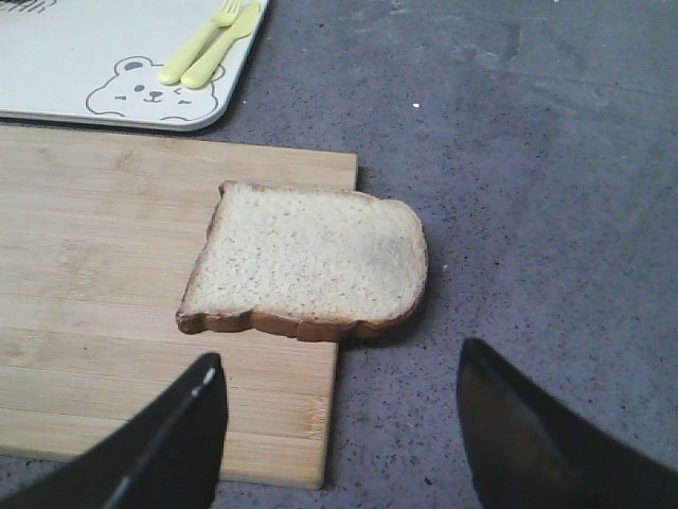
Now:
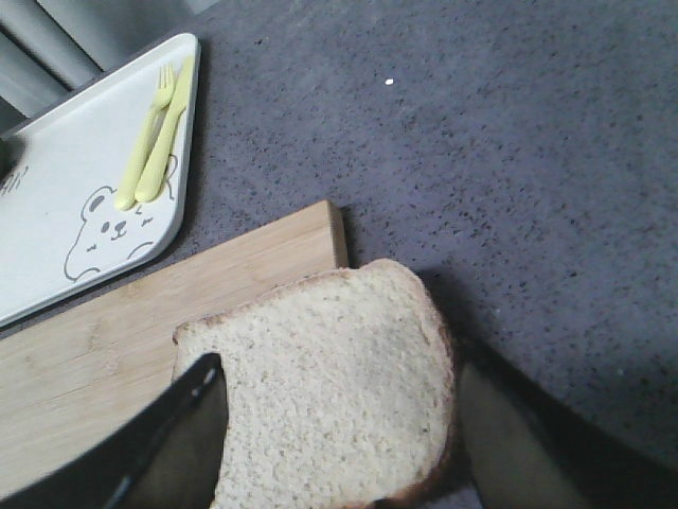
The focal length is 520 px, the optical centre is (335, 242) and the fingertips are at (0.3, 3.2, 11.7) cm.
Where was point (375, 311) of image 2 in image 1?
[385, 227]
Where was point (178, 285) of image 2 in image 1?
[216, 157]
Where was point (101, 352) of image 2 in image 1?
[128, 174]
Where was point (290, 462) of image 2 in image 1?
[303, 286]
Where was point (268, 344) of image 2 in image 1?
[301, 217]
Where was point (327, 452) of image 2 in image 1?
[332, 288]
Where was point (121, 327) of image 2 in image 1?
[153, 164]
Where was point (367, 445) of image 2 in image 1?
[360, 293]
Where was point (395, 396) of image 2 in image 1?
[386, 275]
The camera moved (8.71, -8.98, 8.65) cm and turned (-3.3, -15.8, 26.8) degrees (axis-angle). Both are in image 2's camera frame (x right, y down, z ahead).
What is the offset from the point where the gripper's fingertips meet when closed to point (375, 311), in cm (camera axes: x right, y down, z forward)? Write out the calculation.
Match in image 1: (385, 227)
Lens distortion: small
Without the rotation = (385, 227) rotated by (3.3, 15.8, -26.8) degrees = (512, 139)
Parallax in y = 139 − 311 = -172 px
Pixels from centre = 139 − 242 = -103 px
Depth = (focal length × move down − pixels from centre × move ahead) ÷ parallax = (520 × (-8.98) − (-103) × 8.65) ÷ (-172) = (-4669.6 − (-890.95)) ÷ (-172) = -3778.65 ÷ (-172) = 22.0 cm
Right of the camera = (x − centre x) × depth ÷ focal length = (375 − 335) × 22.0 ÷ 520 = 1.7 cm
Down from the camera = (y − centre y) × depth ÷ focal length = (311 − 242) × 22.0 ÷ 520 = 2.9 cm
From the fingertips = (right, down, depth) − fingertips = (1.7, 2.9, 22.0) − (0.3, 3.2, 11.7) = (1.4, -0.3, 10.3) cm
Would closing now pinch that exact spot? no
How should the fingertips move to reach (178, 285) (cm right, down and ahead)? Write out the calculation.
Match in image 1: (216, 157)
Lens distortion: small
Without the rotation = (216, 157) rotated by (3.3, 15.8, -26.8) degrees = (324, 159)
Parallax in x = 324 − 178 = 146 px
Pixels from centre = 324 − 335 = -11 px
Depth = (focal length × move right − pixels from centre × move ahead) ÷ parallax = (520 × 8.71 − (-11) × 8.65) ÷ 146 = (4529.2 − (-95.15)) ÷ 146 = 4624.35 ÷ 146 = 31.7 cm
Right of the camera = (x − centre x) × depth ÷ focal length = (178 − 335) × 31.7 ÷ 520 = -9.6 cm
Down from the camera = (y − centre y) × depth ÷ focal length = (285 − 242) × 31.7 ÷ 520 = 2.6 cm
From the fingertips = (right, down, depth) − fingertips = (-9.6, 2.6, 31.7) − (0.3, 3.2, 11.7) = (-9.9, -0.6, 20.0) cm
Would closing now pinch that exact spot? no
